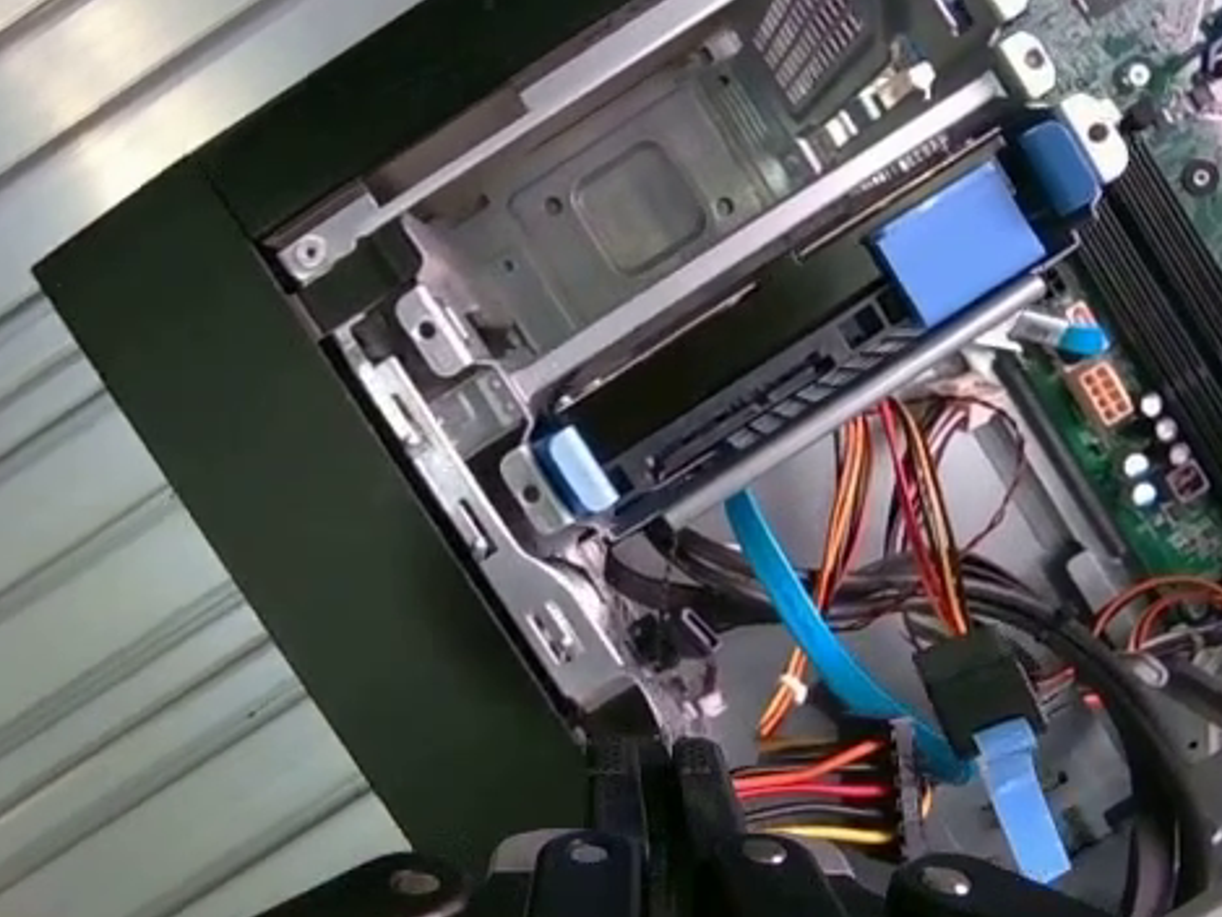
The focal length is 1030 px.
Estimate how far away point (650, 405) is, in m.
0.196
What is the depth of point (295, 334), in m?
0.177
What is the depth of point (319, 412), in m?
0.178
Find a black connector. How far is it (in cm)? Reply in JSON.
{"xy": [973, 676], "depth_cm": 15.2}
